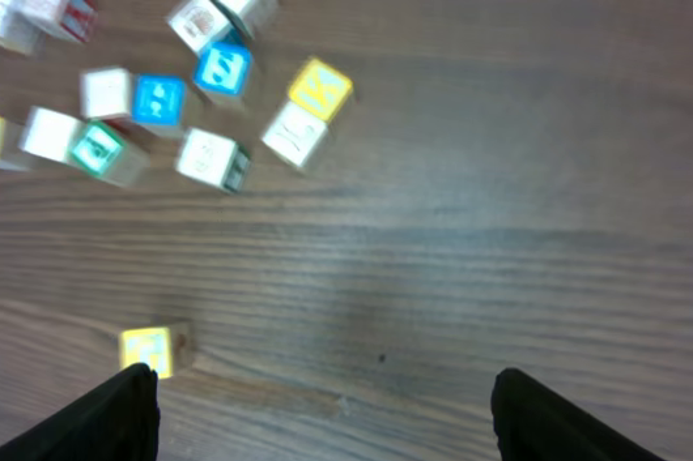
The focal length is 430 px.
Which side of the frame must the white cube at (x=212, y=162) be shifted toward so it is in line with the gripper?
Right.
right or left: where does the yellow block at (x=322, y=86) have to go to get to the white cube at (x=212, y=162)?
Left.
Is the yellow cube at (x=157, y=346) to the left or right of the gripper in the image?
Left.
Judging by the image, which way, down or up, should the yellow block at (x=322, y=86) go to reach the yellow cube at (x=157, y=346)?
Down.
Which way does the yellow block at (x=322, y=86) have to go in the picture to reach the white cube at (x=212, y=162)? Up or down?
Down.
